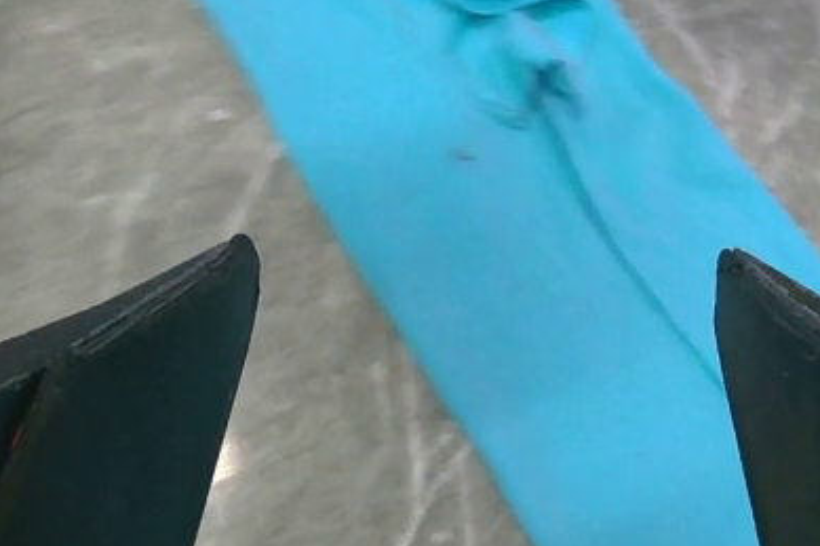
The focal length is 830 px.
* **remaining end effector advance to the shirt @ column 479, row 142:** 0.19 metres
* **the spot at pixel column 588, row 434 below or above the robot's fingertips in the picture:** Below
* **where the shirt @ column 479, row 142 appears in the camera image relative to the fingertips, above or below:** Above
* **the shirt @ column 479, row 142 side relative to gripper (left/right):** Left
